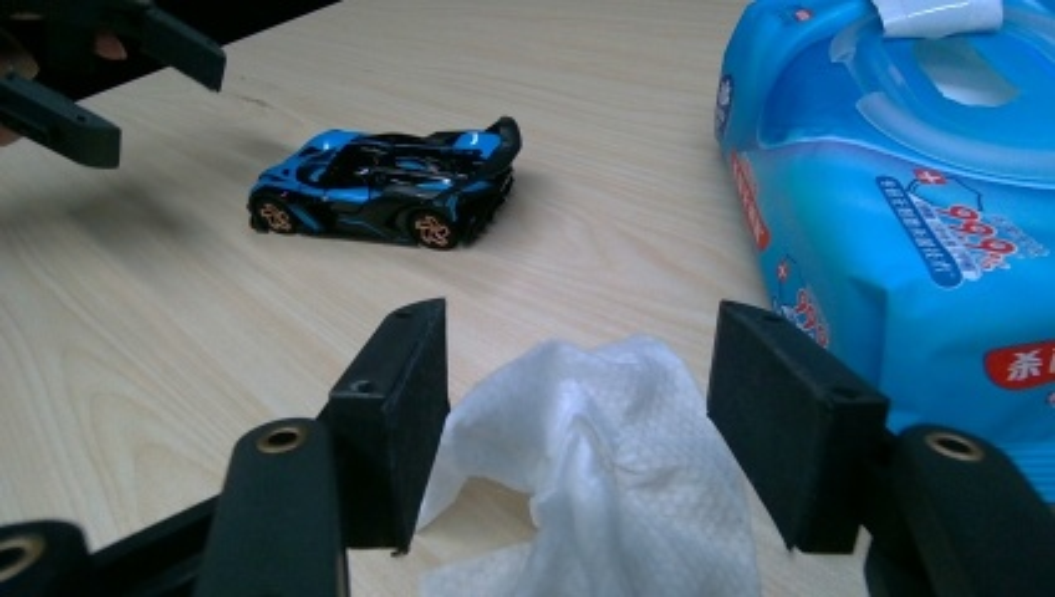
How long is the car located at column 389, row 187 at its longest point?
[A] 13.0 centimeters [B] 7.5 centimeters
A
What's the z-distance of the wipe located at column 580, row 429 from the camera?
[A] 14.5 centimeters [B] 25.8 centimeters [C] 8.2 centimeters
A
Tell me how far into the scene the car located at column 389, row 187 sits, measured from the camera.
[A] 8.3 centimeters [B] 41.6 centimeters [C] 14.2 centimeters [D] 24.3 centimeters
D
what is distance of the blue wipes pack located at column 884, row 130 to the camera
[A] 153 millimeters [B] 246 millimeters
A
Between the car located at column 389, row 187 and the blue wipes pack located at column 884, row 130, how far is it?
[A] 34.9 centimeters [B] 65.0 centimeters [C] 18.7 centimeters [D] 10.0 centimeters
C
